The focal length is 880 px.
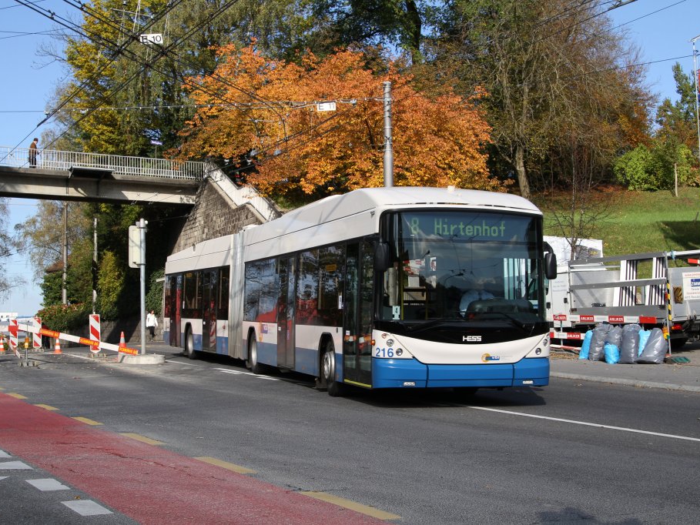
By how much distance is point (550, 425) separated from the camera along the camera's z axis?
1107 centimetres

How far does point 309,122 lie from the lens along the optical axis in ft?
115

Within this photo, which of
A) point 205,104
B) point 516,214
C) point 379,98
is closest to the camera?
point 516,214

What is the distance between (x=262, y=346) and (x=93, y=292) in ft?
141

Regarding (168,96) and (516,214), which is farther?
(168,96)

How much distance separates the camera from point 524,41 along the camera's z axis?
45526 millimetres

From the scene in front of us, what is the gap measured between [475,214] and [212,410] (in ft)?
15.9

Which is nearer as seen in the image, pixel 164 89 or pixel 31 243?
pixel 164 89

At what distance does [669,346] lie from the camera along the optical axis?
68.3 ft

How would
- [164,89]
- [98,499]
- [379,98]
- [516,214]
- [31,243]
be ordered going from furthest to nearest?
[31,243] → [164,89] → [379,98] → [516,214] → [98,499]

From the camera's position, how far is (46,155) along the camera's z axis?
1788 inches

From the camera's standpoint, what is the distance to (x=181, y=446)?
9423 mm

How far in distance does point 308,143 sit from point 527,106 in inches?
620

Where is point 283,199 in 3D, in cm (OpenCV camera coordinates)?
(-331, -310, 4321)

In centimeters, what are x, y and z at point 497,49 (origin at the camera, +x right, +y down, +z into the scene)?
(773, -1120, 4617)

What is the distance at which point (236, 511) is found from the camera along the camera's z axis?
6225 millimetres

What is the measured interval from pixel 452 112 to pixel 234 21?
1765 cm

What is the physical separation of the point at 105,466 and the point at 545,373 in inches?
285

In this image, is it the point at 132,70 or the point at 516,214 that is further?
the point at 132,70

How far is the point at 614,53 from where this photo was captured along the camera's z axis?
159 ft

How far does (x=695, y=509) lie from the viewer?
640 centimetres

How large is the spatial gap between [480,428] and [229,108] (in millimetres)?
30904

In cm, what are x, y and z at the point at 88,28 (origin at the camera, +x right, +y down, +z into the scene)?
(-1630, -1455, 5433)
